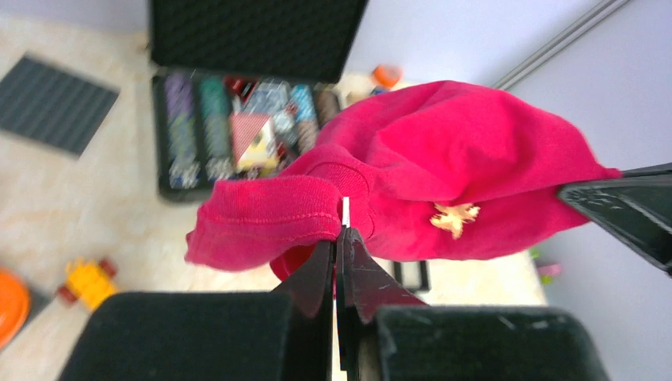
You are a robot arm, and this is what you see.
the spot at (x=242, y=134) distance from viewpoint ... 0.538 m
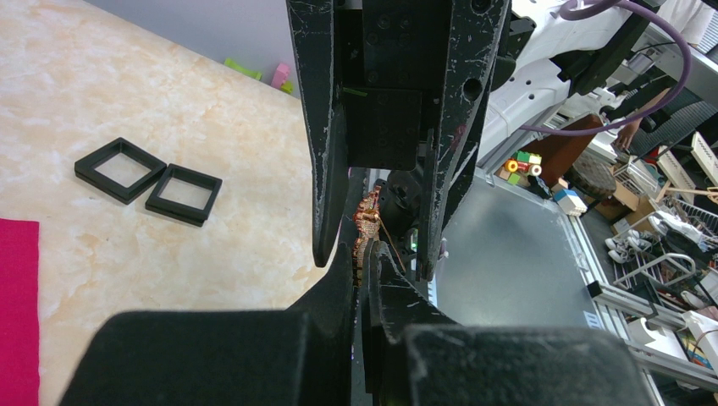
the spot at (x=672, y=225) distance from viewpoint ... 2.363 m
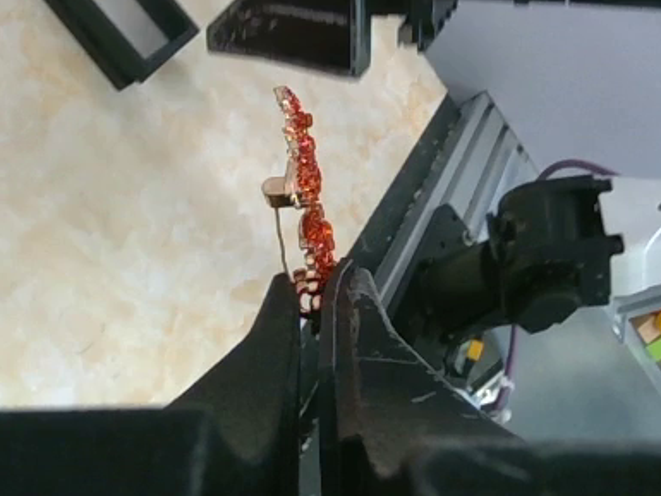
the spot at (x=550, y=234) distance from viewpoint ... 0.473 m
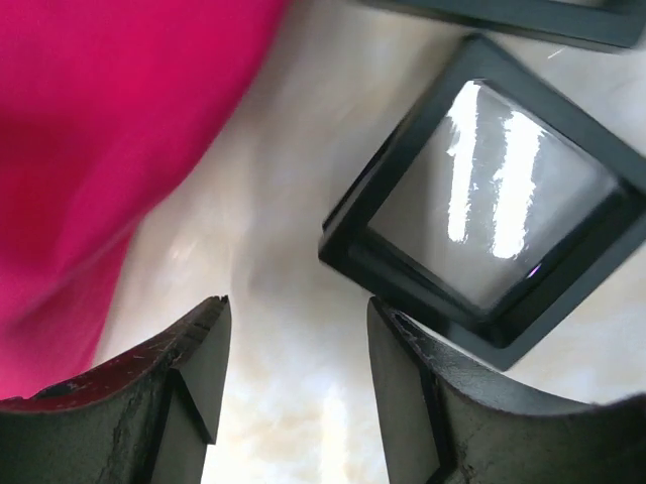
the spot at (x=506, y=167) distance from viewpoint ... 0.131 m
